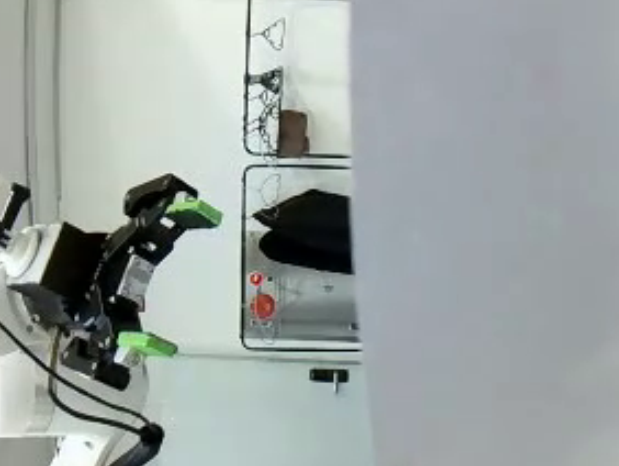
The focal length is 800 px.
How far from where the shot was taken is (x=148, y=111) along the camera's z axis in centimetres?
441.1

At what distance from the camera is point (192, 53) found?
432.2cm

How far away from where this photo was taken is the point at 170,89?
437.4 centimetres

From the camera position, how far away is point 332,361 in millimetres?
4922

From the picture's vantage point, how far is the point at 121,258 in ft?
1.818

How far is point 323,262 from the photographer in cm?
447.0

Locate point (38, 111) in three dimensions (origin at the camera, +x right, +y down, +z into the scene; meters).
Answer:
(-1.495, -0.683, 4.175)

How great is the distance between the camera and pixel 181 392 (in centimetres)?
498.6

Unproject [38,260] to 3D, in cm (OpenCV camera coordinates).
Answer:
(-19.6, 1.7, 55.0)

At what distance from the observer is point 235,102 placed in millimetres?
4375

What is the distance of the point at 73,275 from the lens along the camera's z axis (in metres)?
0.560

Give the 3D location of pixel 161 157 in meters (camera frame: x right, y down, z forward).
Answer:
(-0.848, -0.437, 4.473)
